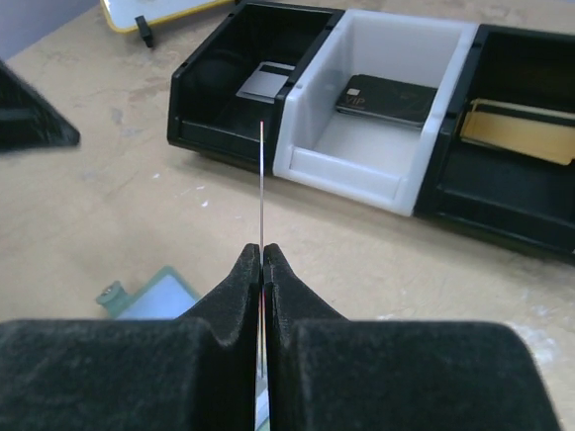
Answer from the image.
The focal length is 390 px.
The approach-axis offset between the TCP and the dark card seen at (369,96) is 26cm.
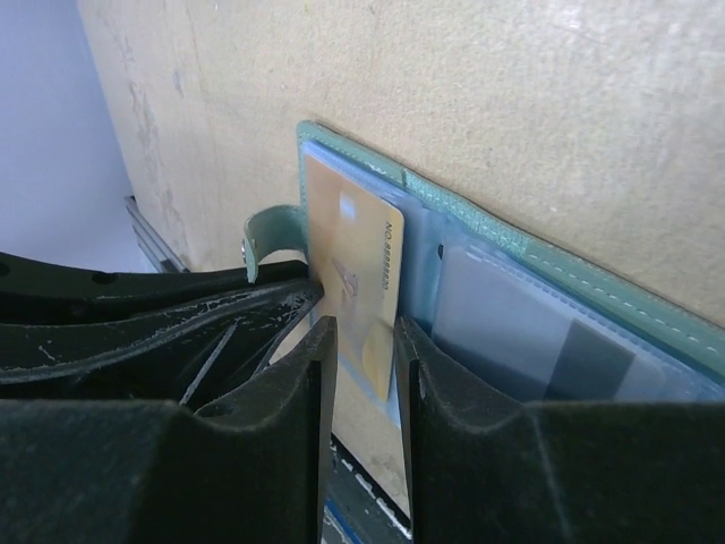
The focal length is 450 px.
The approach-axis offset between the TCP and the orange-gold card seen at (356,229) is 3cm.
